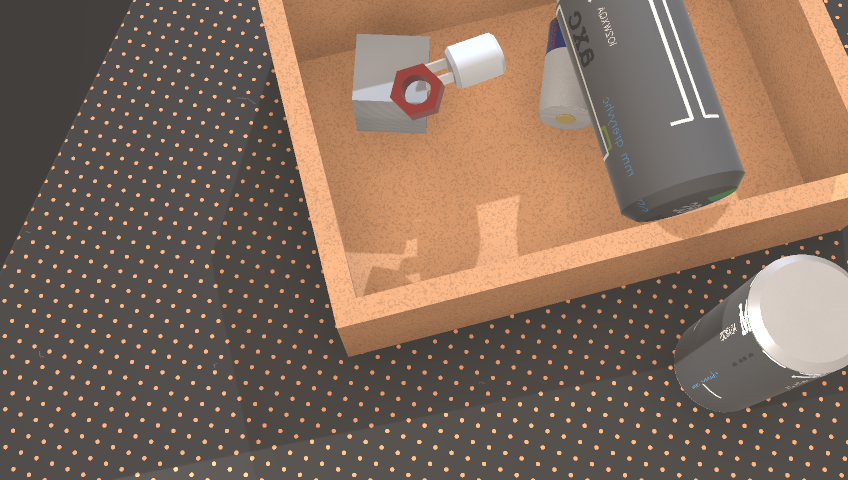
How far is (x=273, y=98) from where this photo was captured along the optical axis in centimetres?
58.2

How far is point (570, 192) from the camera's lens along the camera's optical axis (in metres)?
0.560

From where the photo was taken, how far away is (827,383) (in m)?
0.528

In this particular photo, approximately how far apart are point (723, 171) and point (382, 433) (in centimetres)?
22.9

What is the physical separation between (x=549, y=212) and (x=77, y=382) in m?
0.287

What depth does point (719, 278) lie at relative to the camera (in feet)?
1.794

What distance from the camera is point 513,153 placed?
0.567 meters

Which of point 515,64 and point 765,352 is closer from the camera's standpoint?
point 765,352

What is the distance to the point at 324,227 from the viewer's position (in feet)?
1.565

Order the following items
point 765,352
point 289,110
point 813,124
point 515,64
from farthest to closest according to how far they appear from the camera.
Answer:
point 515,64 > point 813,124 > point 289,110 > point 765,352

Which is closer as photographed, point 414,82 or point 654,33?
point 654,33

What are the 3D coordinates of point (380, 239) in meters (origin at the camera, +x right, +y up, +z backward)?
(-0.025, 0.000, -0.551)

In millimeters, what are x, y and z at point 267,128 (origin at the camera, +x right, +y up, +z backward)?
(-96, 68, -575)

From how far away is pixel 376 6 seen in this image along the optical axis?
549 millimetres

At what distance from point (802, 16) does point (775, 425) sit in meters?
0.226

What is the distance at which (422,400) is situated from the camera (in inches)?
20.68

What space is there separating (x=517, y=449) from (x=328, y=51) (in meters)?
0.265
